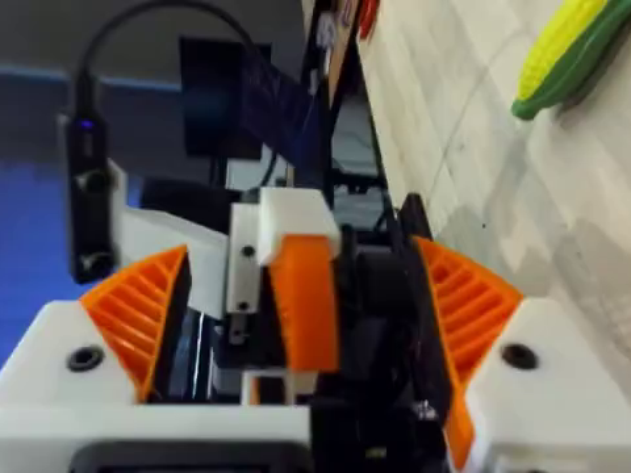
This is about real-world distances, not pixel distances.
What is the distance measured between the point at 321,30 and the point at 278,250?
144.3 cm

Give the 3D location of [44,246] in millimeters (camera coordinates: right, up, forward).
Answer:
(-1501, -55, 2574)

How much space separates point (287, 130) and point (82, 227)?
2.725 feet

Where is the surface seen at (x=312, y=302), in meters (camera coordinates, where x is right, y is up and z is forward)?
(-0.002, -0.028, 0.206)

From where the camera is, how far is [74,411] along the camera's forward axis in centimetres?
10.0

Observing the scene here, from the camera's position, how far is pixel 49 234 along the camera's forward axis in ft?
8.583

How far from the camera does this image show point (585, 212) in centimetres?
27.8

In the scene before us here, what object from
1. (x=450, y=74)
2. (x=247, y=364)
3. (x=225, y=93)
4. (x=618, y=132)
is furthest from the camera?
(x=225, y=93)

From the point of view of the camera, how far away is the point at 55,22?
103.05 inches

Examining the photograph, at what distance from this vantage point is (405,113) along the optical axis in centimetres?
57.1

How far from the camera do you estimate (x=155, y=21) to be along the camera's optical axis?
261.3 centimetres

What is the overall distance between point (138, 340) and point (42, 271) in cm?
277.2

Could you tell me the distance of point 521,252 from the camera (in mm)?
335

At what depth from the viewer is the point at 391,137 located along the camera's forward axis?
61.6 centimetres

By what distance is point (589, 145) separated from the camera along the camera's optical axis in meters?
0.278

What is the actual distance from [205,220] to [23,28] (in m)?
3.084

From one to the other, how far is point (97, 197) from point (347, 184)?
86.1cm

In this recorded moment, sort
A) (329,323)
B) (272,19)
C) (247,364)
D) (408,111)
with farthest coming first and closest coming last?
1. (272,19)
2. (408,111)
3. (247,364)
4. (329,323)

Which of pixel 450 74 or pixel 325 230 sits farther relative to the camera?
pixel 450 74

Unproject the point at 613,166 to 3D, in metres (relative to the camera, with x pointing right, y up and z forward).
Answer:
(0.155, 0.037, 0.261)

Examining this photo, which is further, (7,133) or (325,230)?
(7,133)

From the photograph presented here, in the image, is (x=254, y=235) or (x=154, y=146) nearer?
(x=254, y=235)

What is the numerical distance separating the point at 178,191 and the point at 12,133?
3.186 metres
